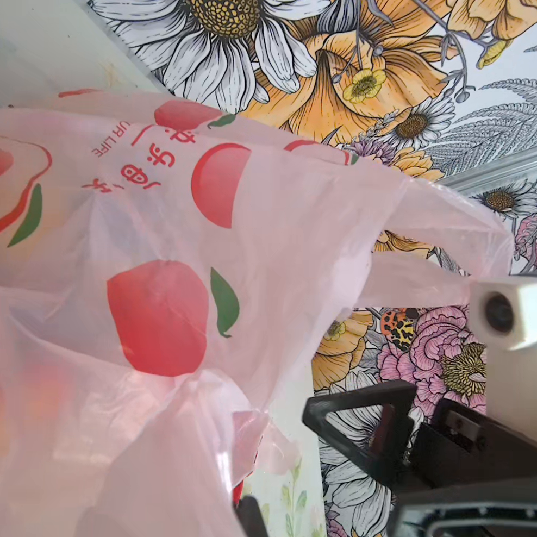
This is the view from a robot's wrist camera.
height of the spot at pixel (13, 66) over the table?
It's 0.0 inches up.
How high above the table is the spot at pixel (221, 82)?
Its height is 2.4 inches.
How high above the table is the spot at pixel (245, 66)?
It's 4.2 inches up.
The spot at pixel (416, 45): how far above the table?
Its height is 12.9 inches.
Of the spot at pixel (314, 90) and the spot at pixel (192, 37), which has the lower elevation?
It's the spot at pixel (192, 37).
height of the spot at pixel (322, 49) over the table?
Its height is 8.3 inches.
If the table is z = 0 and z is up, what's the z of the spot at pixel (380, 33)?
It's 11.3 inches up.
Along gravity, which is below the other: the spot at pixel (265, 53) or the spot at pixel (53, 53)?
The spot at pixel (53, 53) is lower.
